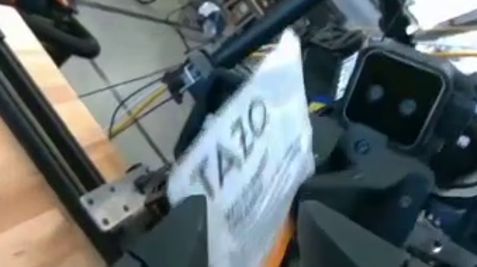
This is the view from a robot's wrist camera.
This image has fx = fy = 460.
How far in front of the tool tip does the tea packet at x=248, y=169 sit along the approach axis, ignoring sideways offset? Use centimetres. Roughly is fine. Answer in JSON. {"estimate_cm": 3}
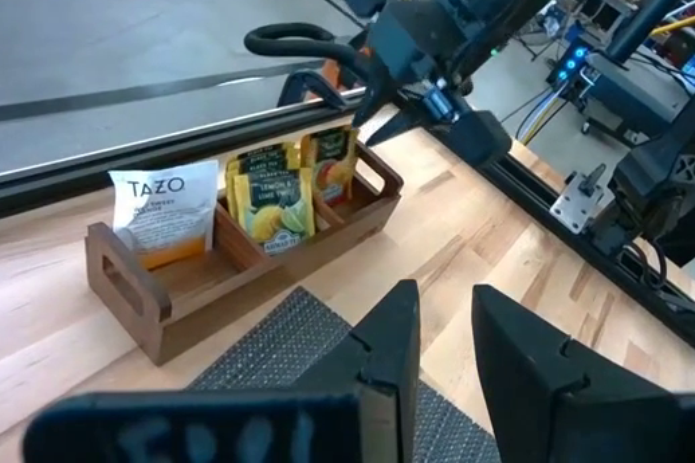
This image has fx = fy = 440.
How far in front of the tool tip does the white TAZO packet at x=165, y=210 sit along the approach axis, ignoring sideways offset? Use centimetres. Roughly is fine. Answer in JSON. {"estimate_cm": 17}
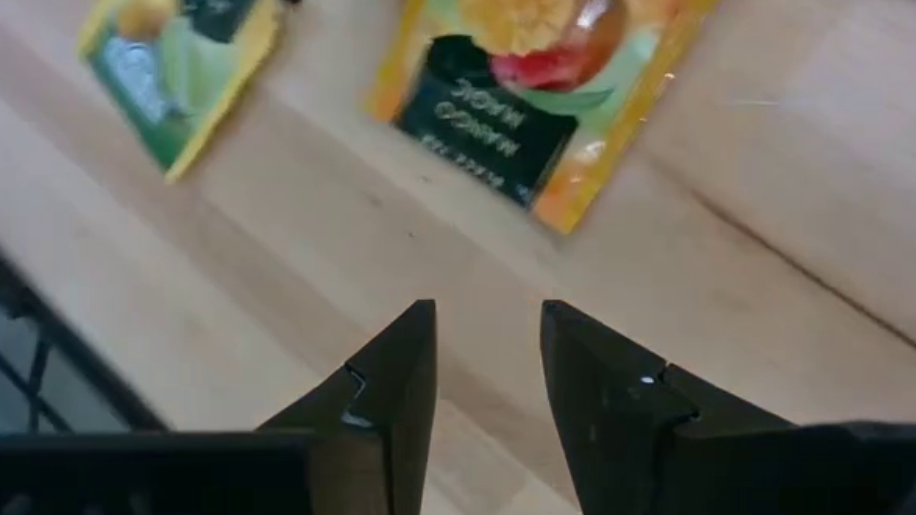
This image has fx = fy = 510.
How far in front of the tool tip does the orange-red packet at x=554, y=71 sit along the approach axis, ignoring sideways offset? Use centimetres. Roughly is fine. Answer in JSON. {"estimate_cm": 3}
